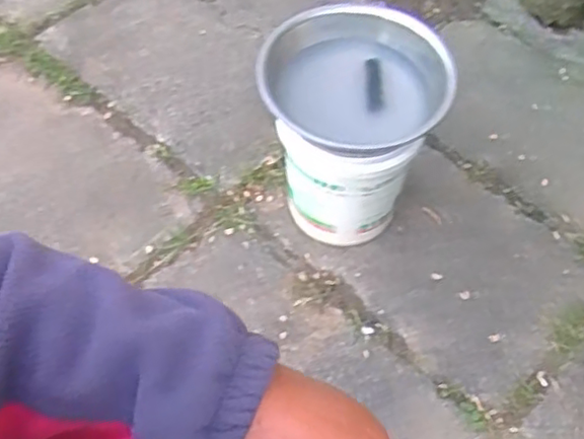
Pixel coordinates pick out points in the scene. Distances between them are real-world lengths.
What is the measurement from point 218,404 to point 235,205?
1.359m

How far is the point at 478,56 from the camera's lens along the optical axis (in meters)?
1.914

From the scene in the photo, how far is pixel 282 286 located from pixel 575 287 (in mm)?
707

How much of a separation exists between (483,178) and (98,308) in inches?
60.07

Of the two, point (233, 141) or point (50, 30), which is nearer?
point (233, 141)

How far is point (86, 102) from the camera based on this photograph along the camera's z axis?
185.0 centimetres

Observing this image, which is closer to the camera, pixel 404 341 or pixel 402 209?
pixel 404 341

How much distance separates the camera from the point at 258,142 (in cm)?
176.7

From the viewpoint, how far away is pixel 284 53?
1359 millimetres

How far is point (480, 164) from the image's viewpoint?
172.9 cm

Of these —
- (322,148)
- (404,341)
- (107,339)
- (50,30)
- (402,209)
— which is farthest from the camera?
(50,30)

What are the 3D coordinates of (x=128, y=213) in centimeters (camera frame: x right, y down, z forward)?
(-41.4, -1.5, 166.6)

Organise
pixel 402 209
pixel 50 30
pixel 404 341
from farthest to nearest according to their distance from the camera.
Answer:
pixel 50 30
pixel 402 209
pixel 404 341

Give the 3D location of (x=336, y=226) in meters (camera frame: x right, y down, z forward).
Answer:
(0.103, 0.017, 1.519)

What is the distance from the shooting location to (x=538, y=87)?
1.887 meters

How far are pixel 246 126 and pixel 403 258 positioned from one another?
1.831 ft

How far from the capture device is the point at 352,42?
1.384 metres

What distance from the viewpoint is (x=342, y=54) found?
1.381 metres

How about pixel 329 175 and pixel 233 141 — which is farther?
pixel 233 141

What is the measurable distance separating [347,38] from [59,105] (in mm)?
879

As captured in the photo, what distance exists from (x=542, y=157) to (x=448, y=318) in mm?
577

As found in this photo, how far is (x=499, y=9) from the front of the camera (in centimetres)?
208.6

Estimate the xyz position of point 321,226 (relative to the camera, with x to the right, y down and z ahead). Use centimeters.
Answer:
(7.1, 1.7, 154.0)
